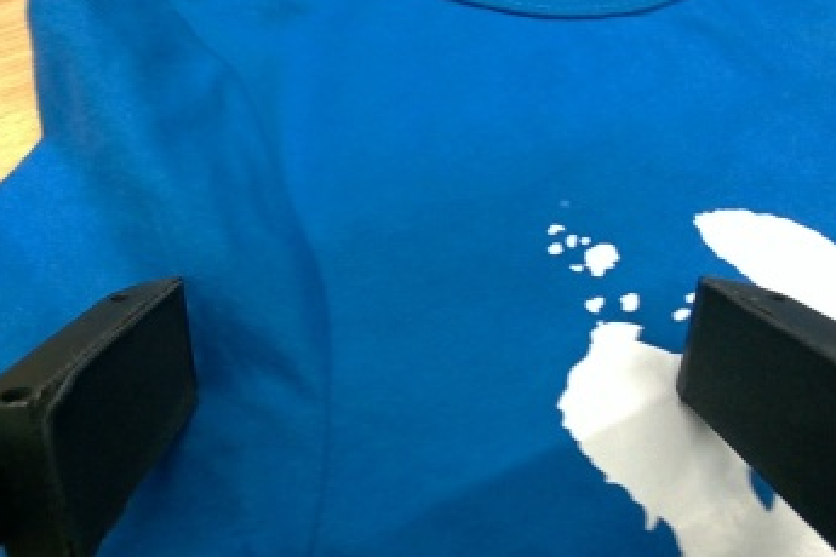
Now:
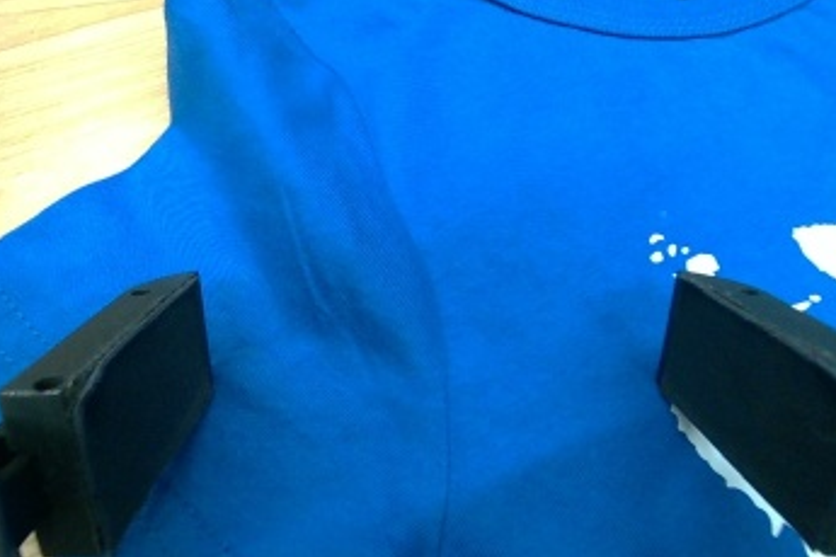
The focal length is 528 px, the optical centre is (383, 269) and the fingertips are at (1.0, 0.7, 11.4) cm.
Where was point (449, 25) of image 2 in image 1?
[356, 8]
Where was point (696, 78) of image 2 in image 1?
[609, 58]
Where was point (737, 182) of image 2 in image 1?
[644, 164]
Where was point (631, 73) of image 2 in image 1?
[543, 54]
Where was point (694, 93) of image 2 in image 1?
[606, 73]
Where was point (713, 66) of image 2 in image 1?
[628, 46]
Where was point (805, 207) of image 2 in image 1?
[708, 192]
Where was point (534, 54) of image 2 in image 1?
[446, 35]
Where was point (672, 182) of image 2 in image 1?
[574, 171]
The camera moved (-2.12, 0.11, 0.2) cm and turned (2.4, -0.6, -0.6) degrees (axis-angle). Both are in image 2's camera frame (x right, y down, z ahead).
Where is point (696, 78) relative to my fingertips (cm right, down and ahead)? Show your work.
Match in image 1: (609, 58)
Lens distortion: small
Without the rotation = (609, 58) rotated by (-2.4, 0.6, 0.6) degrees = (614, 85)
Shift in x = 614 - 696 = -82 px
Pixels from centre = 614 - 383 = 231 px
Depth = (focal length * move right - pixels from centre * move ahead) / shift = (528 * (-2.12) - 231 * 0.2) / (-82) = (-1119.36 - 46.2) / (-82) = -1165.56 / (-82) = 14.2 cm
Right of the camera = (x - centre x) * depth / focal length = (696 - 383) * 14.2 / 528 = 8.4 cm
Down from the camera = (y - centre y) * depth / focal length = (78 - 269) * 14.2 / 528 = -5.1 cm
From the fingertips = (right, down, depth) - fingertips = (8.4, -5.1, 14.2) - (1.0, 0.7, 11.4) = (7.4, -5.8, 2.8) cm
Is that point where the fingertips would close? no
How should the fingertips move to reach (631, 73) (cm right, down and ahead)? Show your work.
Match in image 1: (543, 54)
Lens distortion: small
Without the rotation = (543, 54) rotated by (-2.4, 0.6, 0.6) degrees = (549, 80)
Shift in x = 549 - 631 = -82 px
Pixels from centre = 549 - 383 = 166 px
Depth = (focal length * move right - pixels from centre * move ahead) / shift = (528 * (-2.12) - 166 * 0.2) / (-82) = (-1119.36 - 33.2) / (-82) = -1152.56 / (-82) = 14.1 cm
Right of the camera = (x - centre x) * depth / focal length = (631 - 383) * 14.1 / 528 = 6.6 cm
Down from the camera = (y - centre y) * depth / focal length = (73 - 269) * 14.1 / 528 = -5.2 cm
From the fingertips = (right, down, depth) - fingertips = (6.6, -5.2, 14.1) - (1.0, 0.7, 11.4) = (5.6, -5.9, 2.7) cm
Is that point where the fingertips would close? no
